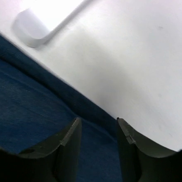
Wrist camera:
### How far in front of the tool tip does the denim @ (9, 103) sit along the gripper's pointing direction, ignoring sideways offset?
approximately 2.6 cm

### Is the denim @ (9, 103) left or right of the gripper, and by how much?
left 9.5 cm

